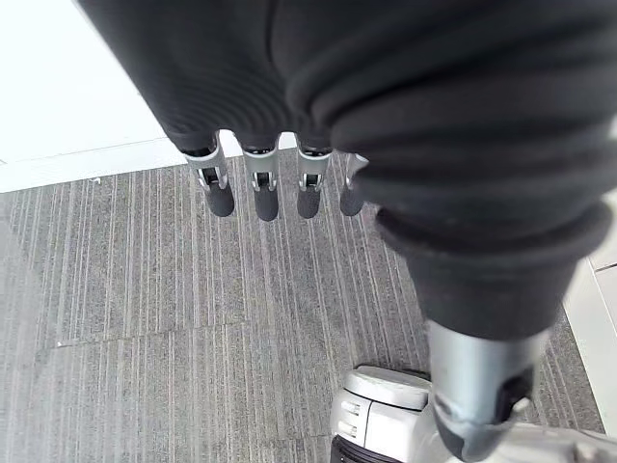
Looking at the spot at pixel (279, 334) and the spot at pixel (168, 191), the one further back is the spot at pixel (168, 191).
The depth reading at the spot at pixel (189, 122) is 0.08m.
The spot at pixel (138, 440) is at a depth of 0.54m.
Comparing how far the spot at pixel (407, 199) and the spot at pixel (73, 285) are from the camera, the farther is the spot at pixel (73, 285).
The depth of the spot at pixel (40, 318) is 0.61m.
